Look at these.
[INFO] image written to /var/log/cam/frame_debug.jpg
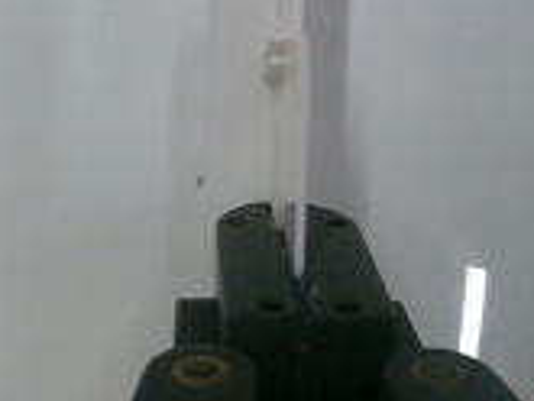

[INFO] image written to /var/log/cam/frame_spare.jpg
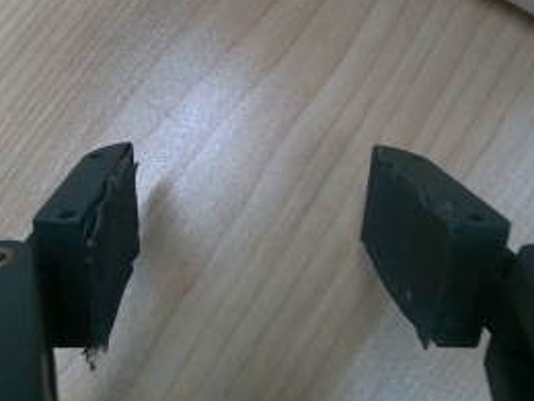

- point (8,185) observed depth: 11.2 centimetres
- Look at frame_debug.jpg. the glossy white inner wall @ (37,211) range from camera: 17.3 centimetres
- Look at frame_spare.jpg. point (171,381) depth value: 10.8 centimetres
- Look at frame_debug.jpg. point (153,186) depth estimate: 17.4 centimetres
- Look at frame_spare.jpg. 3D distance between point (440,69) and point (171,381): 10.8 centimetres
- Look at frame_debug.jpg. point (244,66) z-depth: 17.6 centimetres
